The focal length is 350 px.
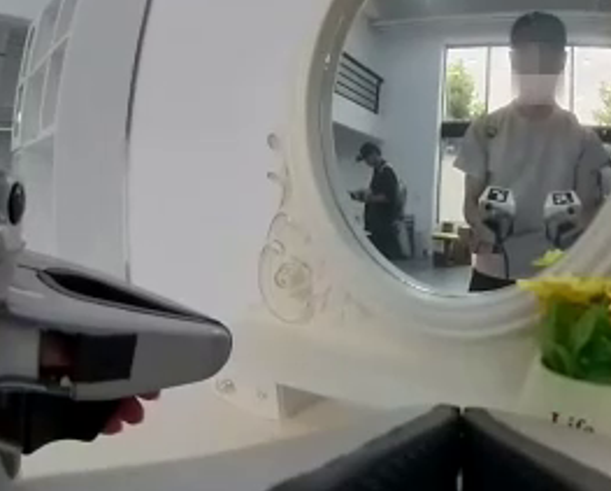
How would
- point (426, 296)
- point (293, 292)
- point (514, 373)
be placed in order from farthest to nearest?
point (293, 292)
point (426, 296)
point (514, 373)

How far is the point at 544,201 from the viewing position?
351 millimetres

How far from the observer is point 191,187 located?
795mm

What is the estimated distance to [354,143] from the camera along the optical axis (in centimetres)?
53.9

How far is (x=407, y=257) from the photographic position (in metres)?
0.492

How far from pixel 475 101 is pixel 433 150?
0.298ft

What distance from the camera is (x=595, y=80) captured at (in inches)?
11.30

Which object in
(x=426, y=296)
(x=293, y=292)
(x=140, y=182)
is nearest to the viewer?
(x=426, y=296)

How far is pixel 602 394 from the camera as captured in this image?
19.9 cm

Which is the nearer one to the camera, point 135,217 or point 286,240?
point 286,240

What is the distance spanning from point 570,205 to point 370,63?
0.371 meters

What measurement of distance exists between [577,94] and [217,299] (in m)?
0.728

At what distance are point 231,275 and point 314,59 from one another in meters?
0.415

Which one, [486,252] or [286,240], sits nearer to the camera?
[486,252]

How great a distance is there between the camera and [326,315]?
0.565m

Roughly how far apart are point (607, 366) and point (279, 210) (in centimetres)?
51.0

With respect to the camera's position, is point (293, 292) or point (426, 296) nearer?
point (426, 296)

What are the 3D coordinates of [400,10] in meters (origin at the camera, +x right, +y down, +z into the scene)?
(0.118, -0.362, 0.469)

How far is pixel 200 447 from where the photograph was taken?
455mm

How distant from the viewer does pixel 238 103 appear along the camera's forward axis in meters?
0.659

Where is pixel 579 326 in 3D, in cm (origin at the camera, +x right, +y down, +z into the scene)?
(21.5, 7.1, 21.9)

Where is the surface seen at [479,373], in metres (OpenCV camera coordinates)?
(0.211, 0.170, 0.396)

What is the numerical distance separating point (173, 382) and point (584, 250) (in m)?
0.379
